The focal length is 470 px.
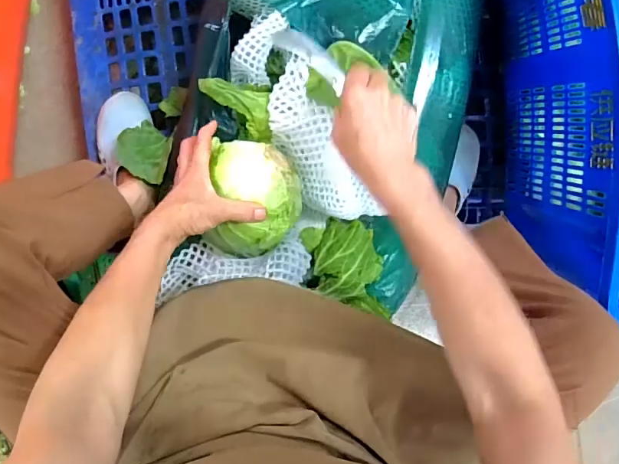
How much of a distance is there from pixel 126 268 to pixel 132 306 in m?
0.04

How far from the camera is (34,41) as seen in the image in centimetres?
80.3

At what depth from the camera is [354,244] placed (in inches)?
25.50

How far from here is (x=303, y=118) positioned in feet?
1.80

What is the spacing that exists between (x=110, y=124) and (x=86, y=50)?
0.518 ft

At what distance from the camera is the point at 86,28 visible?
67.4 centimetres

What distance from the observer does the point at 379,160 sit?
0.40 meters

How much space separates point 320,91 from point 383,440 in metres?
0.39

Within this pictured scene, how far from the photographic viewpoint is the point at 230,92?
0.55 metres

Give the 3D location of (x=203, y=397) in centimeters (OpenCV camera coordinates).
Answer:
(-9.4, 15.2, 40.8)

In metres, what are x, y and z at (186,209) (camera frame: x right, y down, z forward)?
(-0.123, -0.023, 0.465)

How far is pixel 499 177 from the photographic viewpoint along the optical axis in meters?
0.86

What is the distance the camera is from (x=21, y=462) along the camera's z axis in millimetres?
218

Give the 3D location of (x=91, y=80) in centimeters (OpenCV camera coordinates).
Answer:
(-34.2, -26.3, 69.5)

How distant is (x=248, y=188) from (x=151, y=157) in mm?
227

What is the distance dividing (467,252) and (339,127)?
0.16 meters

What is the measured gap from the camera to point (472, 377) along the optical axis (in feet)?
1.14
